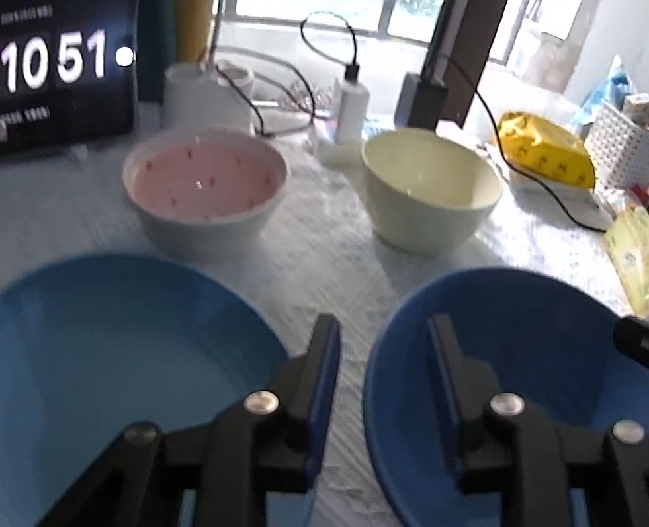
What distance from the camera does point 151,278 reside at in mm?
227

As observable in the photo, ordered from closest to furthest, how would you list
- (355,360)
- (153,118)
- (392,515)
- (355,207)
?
1. (392,515)
2. (355,360)
3. (355,207)
4. (153,118)

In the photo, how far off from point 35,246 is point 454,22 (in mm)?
572

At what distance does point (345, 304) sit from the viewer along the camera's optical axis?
0.28 m

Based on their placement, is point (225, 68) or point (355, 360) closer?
point (355, 360)

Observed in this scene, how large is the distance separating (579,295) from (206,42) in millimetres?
436

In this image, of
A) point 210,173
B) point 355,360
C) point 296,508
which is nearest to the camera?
point 296,508

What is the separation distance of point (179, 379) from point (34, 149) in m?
0.28

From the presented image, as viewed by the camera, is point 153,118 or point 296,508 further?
point 153,118

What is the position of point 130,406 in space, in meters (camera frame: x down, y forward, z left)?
(0.081, 0.200, 0.110)

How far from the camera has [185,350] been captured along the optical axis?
23.1 cm

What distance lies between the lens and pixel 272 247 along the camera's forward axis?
0.31m

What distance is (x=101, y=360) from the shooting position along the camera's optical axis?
0.701 feet

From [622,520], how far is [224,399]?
0.666ft

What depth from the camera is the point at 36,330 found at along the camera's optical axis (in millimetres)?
202

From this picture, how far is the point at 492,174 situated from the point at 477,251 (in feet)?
0.23

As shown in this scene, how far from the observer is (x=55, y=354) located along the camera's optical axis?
0.20 m

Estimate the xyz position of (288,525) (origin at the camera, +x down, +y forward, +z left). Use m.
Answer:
(0.110, 0.144, 0.019)

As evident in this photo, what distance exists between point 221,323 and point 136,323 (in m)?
0.06

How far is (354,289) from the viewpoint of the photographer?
0.966ft

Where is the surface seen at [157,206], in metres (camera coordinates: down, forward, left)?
(-0.042, 0.298, 0.132)

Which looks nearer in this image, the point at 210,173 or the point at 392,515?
the point at 392,515

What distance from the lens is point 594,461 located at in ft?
0.19
